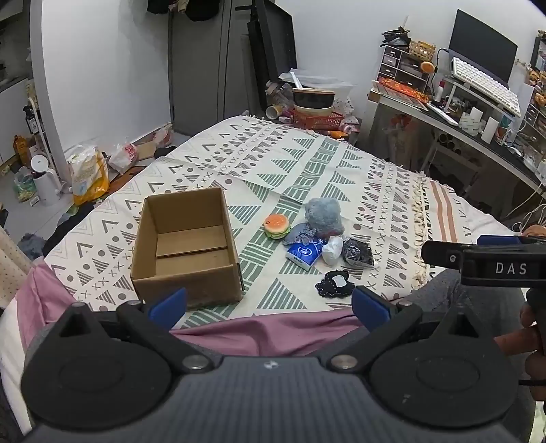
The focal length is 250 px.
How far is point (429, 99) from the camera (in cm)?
77.3
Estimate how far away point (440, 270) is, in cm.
45.5
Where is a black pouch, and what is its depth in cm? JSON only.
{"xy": [333, 284], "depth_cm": 41.4}
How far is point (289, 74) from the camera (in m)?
0.894
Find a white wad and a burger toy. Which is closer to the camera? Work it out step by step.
White wad: at (332, 249), depth ≈ 44.0 cm
Burger toy: at (277, 226), depth ≈ 48.4 cm
Depths: 44.0 < 48.4
Closer: white wad
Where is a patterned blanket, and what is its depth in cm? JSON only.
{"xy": [273, 164], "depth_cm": 69.6}
